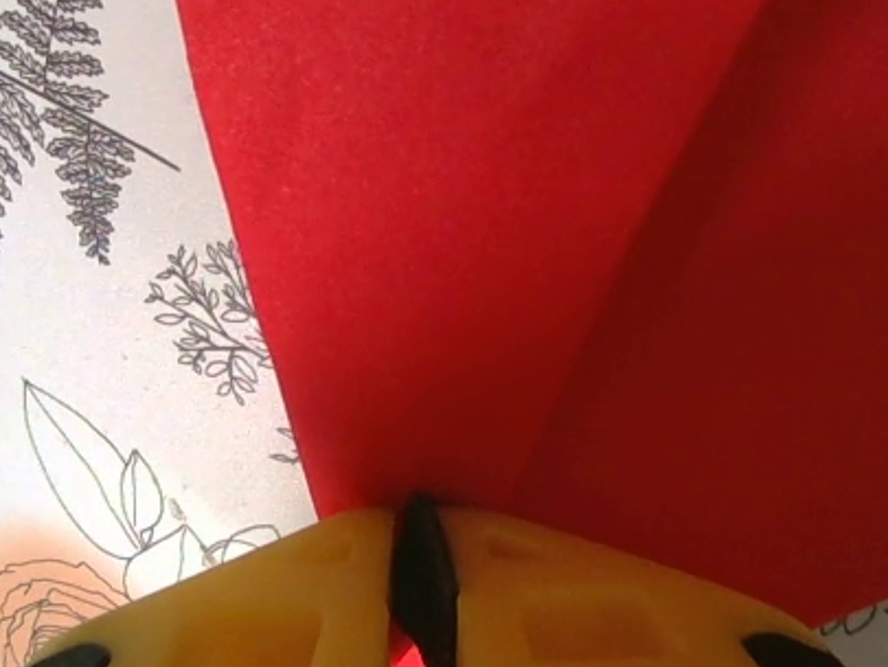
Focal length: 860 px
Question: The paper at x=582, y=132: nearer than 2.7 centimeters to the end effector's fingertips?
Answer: no

